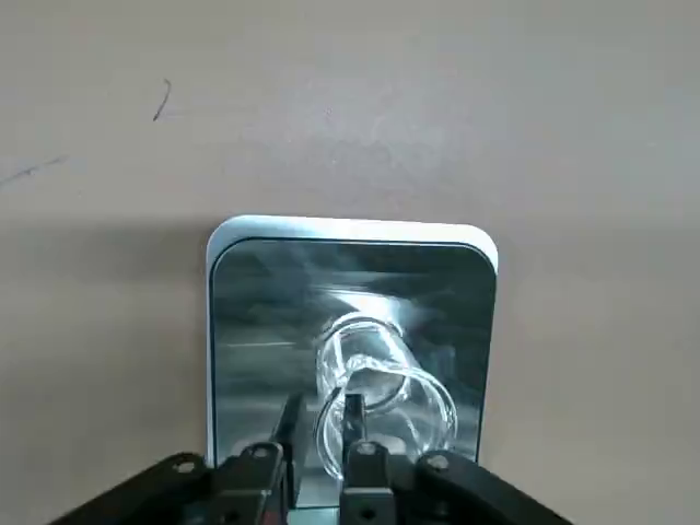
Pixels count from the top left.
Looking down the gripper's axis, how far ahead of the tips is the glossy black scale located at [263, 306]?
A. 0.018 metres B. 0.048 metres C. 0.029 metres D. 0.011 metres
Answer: B. 0.048 metres
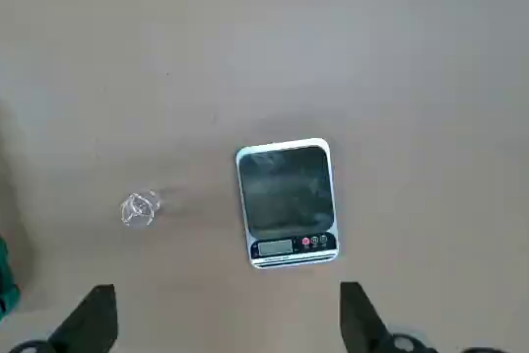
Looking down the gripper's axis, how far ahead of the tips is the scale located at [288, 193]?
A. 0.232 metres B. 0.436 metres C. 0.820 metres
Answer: B. 0.436 metres
